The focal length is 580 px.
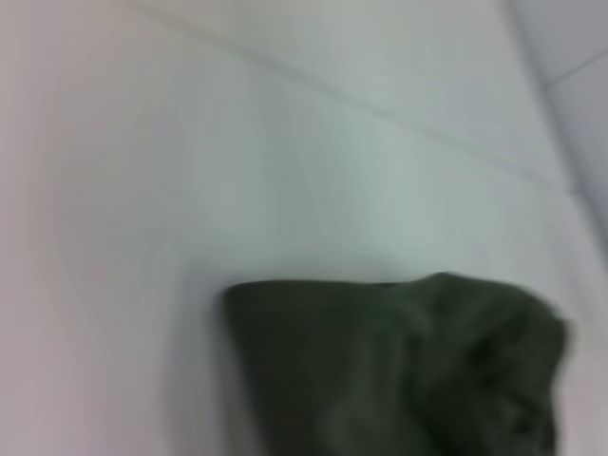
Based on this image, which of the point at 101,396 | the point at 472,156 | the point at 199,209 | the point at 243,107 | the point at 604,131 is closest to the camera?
the point at 101,396

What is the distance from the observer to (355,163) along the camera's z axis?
45.6cm

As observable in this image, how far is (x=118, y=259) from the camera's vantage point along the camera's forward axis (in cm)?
26.9

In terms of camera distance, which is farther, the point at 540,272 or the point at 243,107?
the point at 540,272

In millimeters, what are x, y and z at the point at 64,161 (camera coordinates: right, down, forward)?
(-108, -33, 270)

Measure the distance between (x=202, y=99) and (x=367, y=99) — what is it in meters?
0.202

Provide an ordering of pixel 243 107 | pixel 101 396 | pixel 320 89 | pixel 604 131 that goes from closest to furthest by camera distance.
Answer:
pixel 101 396 → pixel 243 107 → pixel 320 89 → pixel 604 131

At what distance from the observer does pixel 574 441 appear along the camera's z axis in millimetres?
534

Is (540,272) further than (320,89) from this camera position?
Yes

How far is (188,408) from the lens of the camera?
0.261 m

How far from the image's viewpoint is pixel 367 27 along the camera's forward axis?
0.578 metres

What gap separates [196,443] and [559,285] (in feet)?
1.773

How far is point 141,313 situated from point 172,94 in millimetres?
140

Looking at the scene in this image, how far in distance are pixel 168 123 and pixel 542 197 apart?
58.5 centimetres

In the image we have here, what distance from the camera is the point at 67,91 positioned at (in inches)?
11.35

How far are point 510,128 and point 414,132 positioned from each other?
0.282 metres

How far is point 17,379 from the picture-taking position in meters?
0.214

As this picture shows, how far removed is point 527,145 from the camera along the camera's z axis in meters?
0.798

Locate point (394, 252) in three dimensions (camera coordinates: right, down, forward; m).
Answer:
(0.074, 0.016, 0.442)

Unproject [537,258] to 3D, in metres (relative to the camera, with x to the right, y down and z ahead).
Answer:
(0.270, 0.031, 0.657)

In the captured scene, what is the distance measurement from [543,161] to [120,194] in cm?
68.6

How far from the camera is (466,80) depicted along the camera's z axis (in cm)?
72.9
